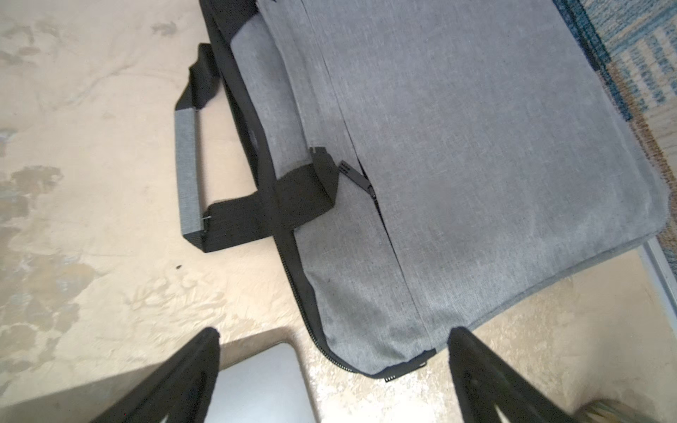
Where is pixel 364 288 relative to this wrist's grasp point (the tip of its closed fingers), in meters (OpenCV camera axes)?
(0.021, 0.001, 0.074)

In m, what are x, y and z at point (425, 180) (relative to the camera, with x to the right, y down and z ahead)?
(0.072, -0.022, 0.187)

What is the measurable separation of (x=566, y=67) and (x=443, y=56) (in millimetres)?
111

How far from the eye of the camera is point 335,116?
189 mm

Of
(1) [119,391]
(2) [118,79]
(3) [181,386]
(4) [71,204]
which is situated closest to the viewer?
(3) [181,386]

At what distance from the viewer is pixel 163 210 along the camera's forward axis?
0.197 meters

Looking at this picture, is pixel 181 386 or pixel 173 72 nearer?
pixel 181 386

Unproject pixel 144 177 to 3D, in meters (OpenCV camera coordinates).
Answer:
(-0.161, -0.026, 0.201)

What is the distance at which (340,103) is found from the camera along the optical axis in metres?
0.190

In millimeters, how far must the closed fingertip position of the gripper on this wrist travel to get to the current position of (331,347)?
74

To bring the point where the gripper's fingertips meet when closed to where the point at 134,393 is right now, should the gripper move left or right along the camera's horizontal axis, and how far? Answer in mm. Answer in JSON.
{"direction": "left", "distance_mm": 55}

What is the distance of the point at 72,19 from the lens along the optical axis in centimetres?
22.6

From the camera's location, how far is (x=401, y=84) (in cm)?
19.8

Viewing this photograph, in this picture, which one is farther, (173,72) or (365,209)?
(173,72)

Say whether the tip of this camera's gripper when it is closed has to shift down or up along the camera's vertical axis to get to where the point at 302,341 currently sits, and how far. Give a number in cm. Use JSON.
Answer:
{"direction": "down", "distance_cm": 4.5}

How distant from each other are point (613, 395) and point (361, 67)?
0.322 meters

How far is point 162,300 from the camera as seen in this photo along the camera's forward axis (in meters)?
0.185

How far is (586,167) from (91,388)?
0.413 meters

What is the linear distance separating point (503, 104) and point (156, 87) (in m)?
0.308

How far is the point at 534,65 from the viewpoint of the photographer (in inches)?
8.17

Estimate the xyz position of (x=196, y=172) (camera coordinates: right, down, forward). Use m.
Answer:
(-0.115, -0.029, 0.197)

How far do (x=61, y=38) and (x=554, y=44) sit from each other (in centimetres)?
45.3

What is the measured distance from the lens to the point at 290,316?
0.188 metres

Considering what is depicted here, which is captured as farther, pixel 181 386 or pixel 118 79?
pixel 118 79

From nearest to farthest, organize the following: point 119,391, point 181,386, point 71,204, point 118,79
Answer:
point 181,386, point 119,391, point 71,204, point 118,79

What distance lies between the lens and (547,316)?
0.201 m

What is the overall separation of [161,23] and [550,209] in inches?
15.04
